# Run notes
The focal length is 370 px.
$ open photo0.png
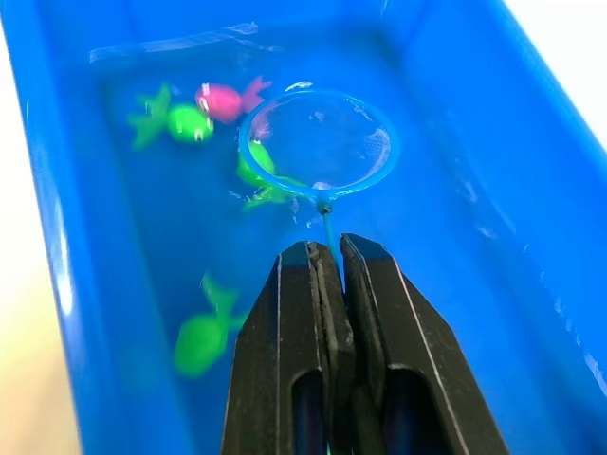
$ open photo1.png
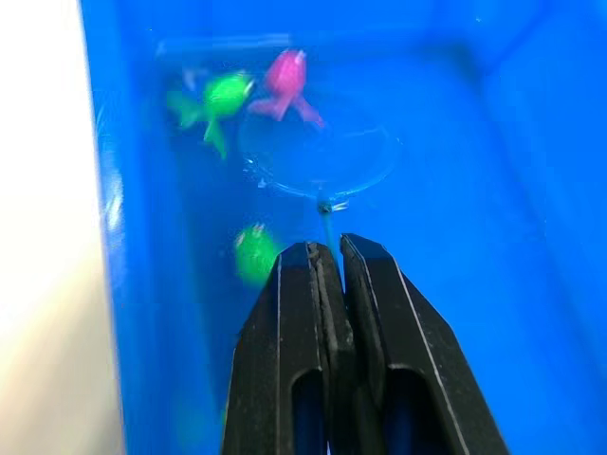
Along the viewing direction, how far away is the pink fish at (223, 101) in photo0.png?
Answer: 18.5 centimeters.
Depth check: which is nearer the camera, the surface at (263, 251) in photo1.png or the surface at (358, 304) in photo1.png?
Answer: The surface at (358, 304) in photo1.png.
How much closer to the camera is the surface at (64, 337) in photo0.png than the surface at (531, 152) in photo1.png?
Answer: 10.1 centimeters.
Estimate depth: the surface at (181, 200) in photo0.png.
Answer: 16.9 centimeters.
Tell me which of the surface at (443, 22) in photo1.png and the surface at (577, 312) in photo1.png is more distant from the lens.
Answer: The surface at (443, 22) in photo1.png.
